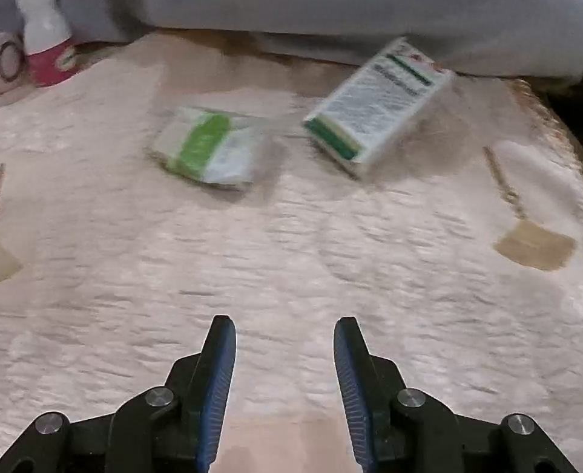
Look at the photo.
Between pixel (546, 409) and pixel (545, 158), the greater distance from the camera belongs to pixel (545, 158).
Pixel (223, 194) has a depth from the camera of 23.4 centimetres.
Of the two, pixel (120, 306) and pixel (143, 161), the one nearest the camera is pixel (120, 306).
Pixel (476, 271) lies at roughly 20.8 centimetres from the camera.
